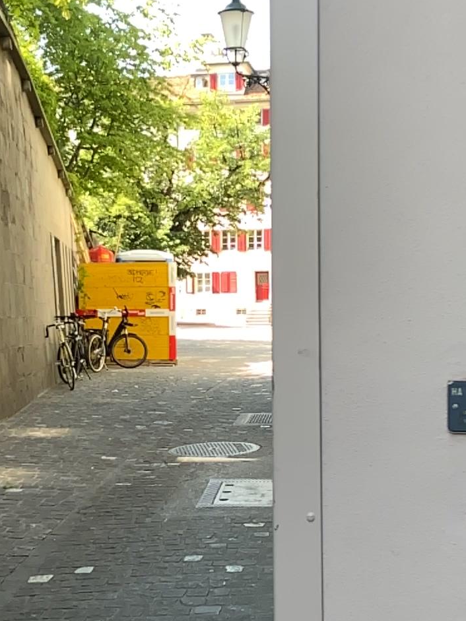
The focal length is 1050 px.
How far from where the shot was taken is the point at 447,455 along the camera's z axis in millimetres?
1497

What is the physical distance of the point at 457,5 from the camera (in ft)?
4.88

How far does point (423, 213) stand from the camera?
4.93 feet

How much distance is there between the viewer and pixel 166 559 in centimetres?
477

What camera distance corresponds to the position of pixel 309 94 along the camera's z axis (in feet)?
5.05

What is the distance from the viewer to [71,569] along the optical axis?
464 cm

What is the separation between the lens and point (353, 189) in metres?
1.53

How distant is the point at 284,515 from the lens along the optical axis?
156 cm

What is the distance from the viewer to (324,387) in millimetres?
1536
